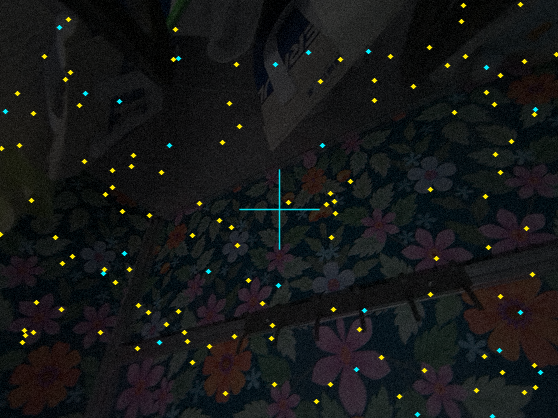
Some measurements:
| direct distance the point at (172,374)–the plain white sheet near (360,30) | 68 centimeters |
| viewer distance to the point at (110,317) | 64 centimeters |
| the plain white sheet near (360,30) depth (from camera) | 23 centimeters |
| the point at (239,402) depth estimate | 44 centimeters |
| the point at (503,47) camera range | 41 centimeters |
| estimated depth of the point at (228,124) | 58 centimeters |
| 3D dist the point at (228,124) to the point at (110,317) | 57 centimeters |
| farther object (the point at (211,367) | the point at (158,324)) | the point at (158,324) |
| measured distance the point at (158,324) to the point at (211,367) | 22 centimeters |
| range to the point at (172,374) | 54 centimeters |
